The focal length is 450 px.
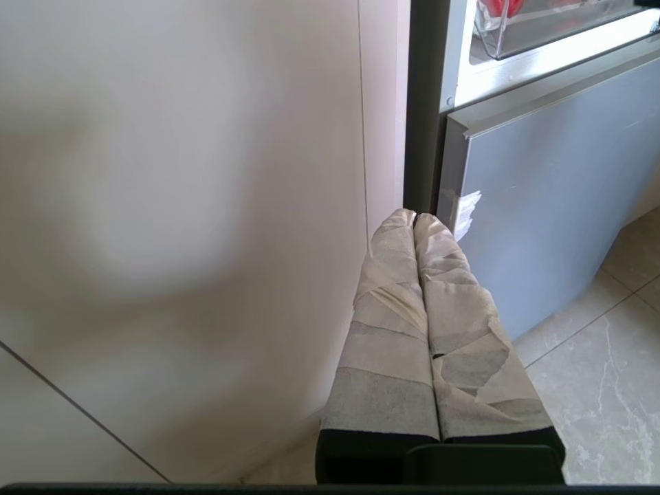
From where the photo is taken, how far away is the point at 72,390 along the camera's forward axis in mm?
557

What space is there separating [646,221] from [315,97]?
4.621 feet

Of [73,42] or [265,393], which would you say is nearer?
[73,42]

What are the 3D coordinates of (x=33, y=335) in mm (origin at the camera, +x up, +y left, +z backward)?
(-89, 299, -483)

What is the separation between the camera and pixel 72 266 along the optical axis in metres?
0.46

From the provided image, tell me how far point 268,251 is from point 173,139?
199mm

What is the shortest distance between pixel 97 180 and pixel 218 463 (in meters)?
0.66

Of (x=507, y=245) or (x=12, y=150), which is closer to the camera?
(x=12, y=150)

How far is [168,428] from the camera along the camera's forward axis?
27.90 inches

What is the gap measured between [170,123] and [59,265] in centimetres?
17.4

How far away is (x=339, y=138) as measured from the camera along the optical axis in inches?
20.95

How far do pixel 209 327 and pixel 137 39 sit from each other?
366mm

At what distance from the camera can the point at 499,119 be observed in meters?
0.55

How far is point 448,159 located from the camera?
58.1cm

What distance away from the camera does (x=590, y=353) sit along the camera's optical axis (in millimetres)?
1123

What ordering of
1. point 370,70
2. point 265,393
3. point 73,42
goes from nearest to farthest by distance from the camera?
1. point 73,42
2. point 370,70
3. point 265,393

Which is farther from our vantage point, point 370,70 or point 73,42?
point 370,70

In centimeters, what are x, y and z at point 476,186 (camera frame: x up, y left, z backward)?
(8.2, -19.8, -59.5)

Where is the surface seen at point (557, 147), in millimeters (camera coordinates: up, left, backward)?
(149, -337, -639)

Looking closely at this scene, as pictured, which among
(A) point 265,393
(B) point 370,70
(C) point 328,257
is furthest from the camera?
(A) point 265,393

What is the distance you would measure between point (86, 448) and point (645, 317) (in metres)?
1.32

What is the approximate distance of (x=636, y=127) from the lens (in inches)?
28.81

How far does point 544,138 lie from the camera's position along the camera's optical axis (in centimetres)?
60.4
